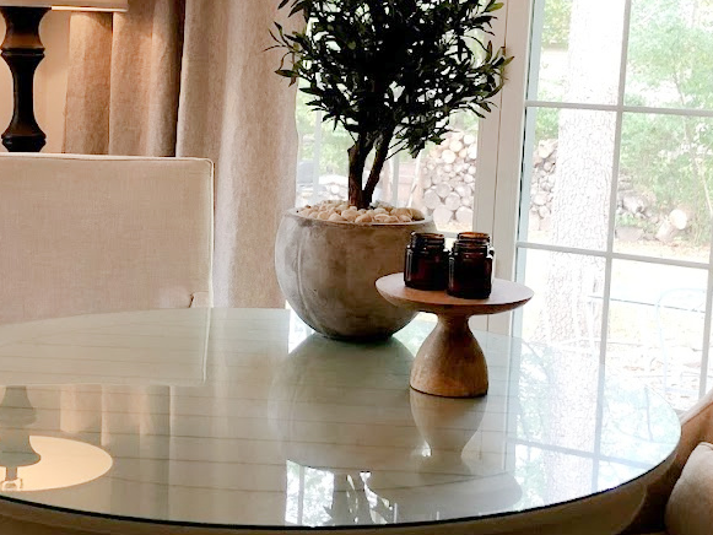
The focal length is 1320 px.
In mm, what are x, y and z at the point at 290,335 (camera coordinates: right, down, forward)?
(-111, 113, 2212)

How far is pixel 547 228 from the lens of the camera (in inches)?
125

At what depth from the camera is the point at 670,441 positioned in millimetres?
1690

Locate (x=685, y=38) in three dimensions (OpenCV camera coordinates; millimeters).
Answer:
(743, -517, 2963)

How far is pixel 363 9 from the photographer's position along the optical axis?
2012 mm

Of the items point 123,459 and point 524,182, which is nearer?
point 123,459

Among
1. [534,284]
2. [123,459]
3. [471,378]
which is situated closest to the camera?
[123,459]

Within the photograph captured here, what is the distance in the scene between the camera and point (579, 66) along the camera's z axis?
3110 millimetres

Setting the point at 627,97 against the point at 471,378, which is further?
the point at 627,97

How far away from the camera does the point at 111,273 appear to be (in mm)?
2798

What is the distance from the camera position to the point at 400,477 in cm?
146

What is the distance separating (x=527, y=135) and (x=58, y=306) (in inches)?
47.0

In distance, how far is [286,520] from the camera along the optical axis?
1316 millimetres

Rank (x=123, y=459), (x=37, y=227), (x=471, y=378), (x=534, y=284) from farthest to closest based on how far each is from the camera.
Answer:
(x=534, y=284) → (x=37, y=227) → (x=471, y=378) → (x=123, y=459)

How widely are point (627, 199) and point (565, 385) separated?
3.99 feet

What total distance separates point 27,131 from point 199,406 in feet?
6.09

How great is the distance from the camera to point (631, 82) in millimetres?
3041

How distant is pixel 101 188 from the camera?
110 inches

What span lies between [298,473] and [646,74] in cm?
184

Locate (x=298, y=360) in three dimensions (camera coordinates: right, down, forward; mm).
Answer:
(-88, 141, 2022)

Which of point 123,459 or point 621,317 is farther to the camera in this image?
point 621,317

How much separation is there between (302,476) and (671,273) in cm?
179

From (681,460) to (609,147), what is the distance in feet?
3.73
